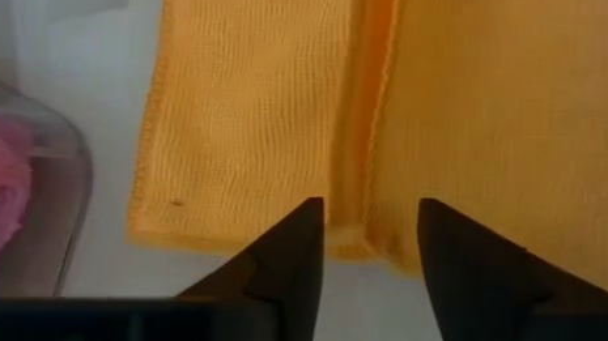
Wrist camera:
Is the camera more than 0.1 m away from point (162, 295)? yep
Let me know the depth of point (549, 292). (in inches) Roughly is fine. about 2 in
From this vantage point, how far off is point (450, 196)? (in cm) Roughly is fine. about 13 cm
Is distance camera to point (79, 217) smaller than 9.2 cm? nope
